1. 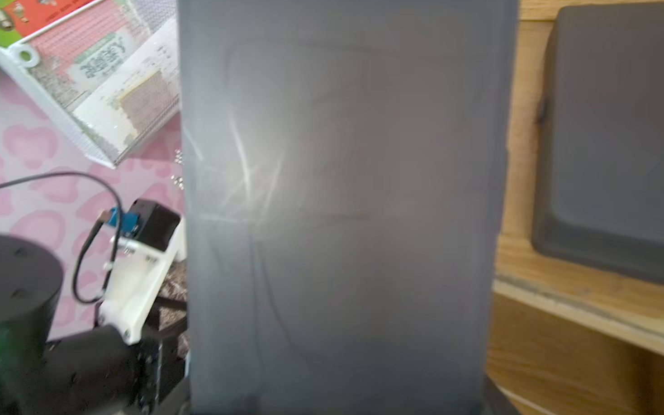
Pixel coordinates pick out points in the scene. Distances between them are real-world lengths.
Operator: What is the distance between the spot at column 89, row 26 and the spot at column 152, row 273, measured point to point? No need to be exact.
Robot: 393 mm
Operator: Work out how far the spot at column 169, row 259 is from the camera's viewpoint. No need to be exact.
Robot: 230 mm
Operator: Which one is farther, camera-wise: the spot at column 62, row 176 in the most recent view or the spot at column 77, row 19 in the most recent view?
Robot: The spot at column 62, row 176 in the most recent view
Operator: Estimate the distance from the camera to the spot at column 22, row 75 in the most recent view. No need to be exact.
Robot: 370 mm
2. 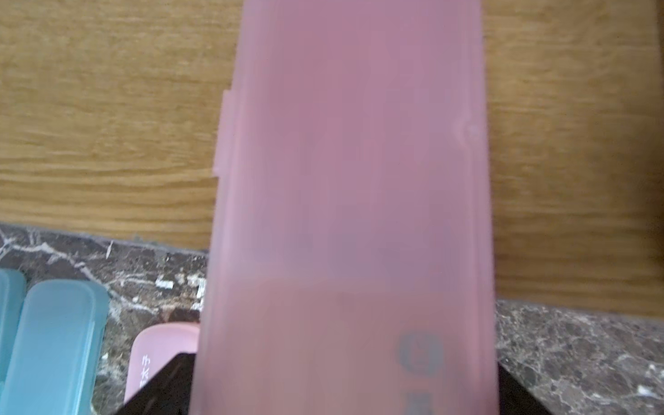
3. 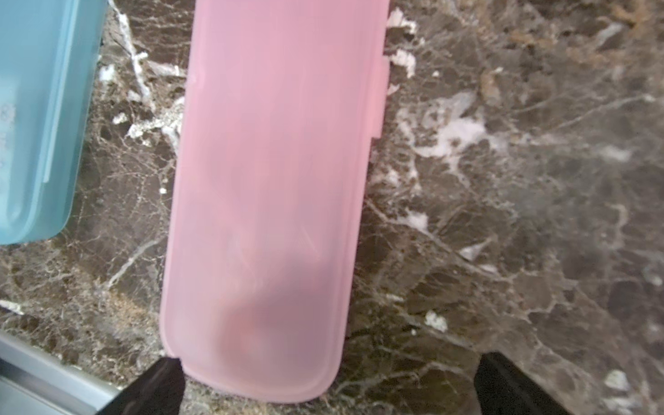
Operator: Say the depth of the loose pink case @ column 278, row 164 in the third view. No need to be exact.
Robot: 110 mm
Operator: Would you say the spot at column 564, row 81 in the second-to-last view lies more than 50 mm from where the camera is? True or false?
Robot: True
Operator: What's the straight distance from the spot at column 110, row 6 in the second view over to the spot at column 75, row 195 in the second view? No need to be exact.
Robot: 80 mm
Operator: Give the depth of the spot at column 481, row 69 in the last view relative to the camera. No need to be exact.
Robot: 118 mm
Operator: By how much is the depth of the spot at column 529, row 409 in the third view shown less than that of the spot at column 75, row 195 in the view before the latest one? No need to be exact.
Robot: 40 mm
